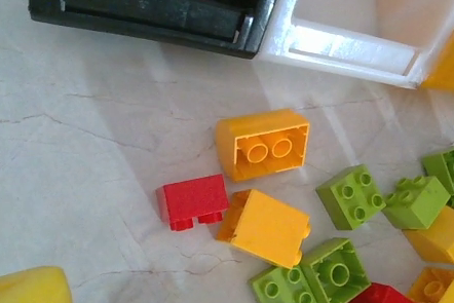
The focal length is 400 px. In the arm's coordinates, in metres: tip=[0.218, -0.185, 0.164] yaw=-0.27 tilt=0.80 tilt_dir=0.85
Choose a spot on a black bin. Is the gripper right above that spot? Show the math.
Black bin: pixel (140, 5)
Going straight down, the gripper lands at: (160, 259)
Offset right in the image ~ -0.025 m
Offset up in the image ~ 0.128 m
Image right, in the arm's axes = (cos(yaw), sin(yaw)) = (cos(-0.27), sin(-0.27)) = (0.964, -0.267)
Image up, in the arm's axes = (-sin(yaw), cos(yaw)) = (0.267, 0.964)
Move = offset right * image right + offset up * image up = -0.025 * (0.964, -0.267) + 0.128 * (0.267, 0.964) = (0.010, 0.130) m
New position = tip + move = (0.218, -0.185) + (0.010, 0.130) = (0.228, -0.055) m
Distance to move = sqrt(0.010**2 + 0.130**2) = 0.130 m
Lined up (within 0.02 m)? 0.130 >= 0.02, so no
